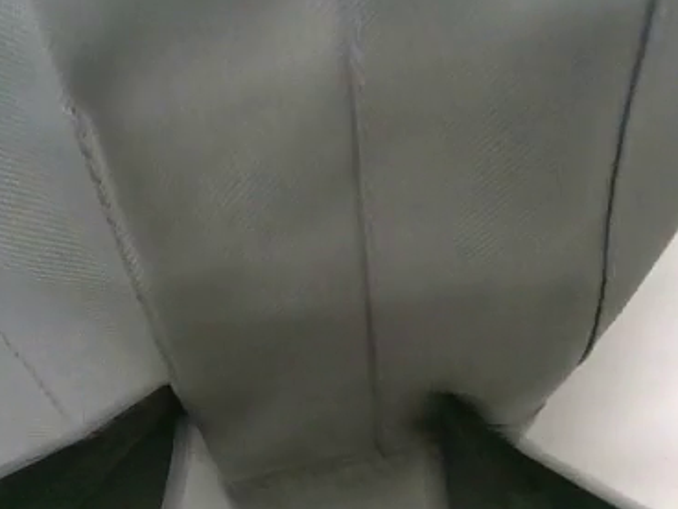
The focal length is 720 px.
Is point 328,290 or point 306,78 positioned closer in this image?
point 306,78

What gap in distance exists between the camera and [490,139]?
102mm

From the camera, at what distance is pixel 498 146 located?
0.103m

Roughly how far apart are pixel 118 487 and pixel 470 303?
0.206 ft

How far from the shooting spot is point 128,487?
0.351 ft

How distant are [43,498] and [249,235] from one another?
4.6 centimetres

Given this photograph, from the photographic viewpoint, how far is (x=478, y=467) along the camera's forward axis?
0.327 feet

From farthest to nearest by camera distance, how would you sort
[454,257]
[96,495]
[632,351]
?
[632,351] → [454,257] → [96,495]

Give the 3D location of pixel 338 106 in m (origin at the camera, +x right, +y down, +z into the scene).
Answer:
(0.000, -0.019, 0.096)

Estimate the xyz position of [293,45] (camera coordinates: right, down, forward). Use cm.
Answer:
(-0.5, -2.5, 9.0)

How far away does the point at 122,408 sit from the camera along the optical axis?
140 mm

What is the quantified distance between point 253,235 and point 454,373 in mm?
49

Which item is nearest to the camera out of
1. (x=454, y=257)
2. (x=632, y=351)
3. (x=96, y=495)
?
(x=96, y=495)

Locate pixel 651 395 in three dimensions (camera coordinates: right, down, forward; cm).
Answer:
(7.6, 3.4, 17.2)

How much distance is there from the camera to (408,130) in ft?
0.325

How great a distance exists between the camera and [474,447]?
107 mm

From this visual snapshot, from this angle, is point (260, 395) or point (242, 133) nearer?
point (242, 133)

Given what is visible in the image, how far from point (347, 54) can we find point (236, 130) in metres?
0.018

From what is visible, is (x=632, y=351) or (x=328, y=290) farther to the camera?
(x=632, y=351)

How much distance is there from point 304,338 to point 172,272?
26mm

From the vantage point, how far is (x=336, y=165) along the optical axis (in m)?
0.101

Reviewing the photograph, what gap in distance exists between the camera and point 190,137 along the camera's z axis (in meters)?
0.097

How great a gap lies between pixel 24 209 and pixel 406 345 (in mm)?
65
